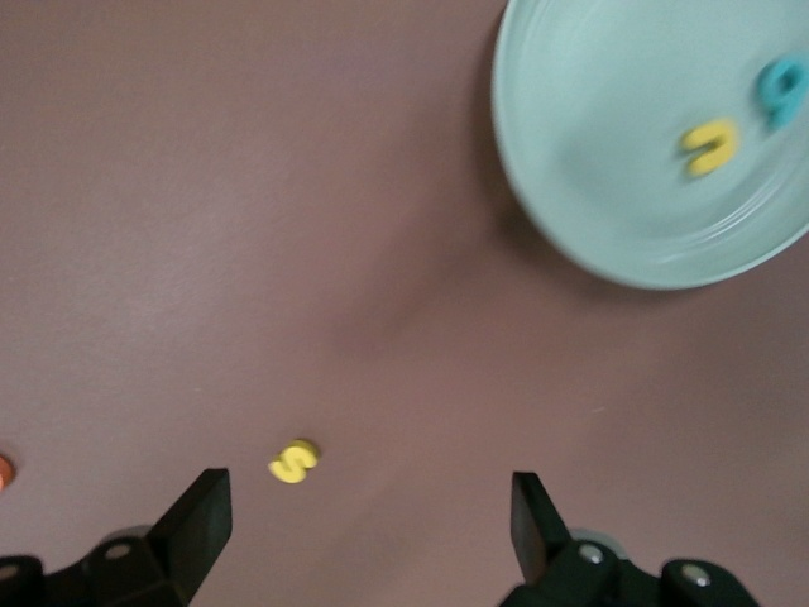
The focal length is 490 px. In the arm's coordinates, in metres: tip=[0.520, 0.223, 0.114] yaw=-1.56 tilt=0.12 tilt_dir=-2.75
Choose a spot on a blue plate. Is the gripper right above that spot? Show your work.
Blue plate: pixel (602, 82)
Where the gripper would land: (376, 362)
Error right in the picture ≈ 0.119 m
Error up in the picture ≈ 0.148 m
Picture right, in the arm's axes = (cos(yaw), sin(yaw)) = (cos(-1.56), sin(-1.56)) = (0.011, -1.000)
Picture up, in the arm's axes = (-sin(yaw), cos(yaw)) = (1.000, 0.011)
Move = error right · picture right + error up · picture up = 0.119 · (0.011, -1.000) + 0.148 · (1.000, 0.011) = (0.149, -0.117) m
Goal = tip + move = (0.520, 0.223) + (0.149, -0.117) = (0.669, 0.106) m
Distance to move = √(0.149² + (-0.117)²) = 0.189 m
Lined up (within 0.02 m)? 0.189 ≥ 0.02, so no
